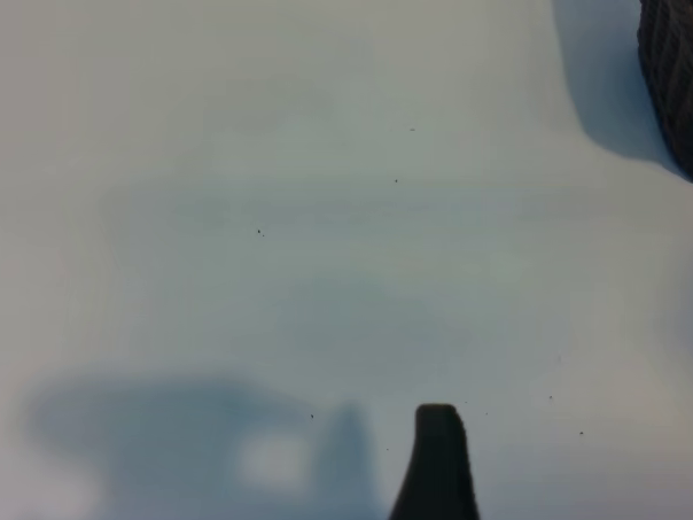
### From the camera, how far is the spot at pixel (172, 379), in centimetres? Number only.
24

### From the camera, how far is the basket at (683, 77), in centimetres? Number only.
27

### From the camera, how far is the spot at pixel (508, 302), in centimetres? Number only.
26

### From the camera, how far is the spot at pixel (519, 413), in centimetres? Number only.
24

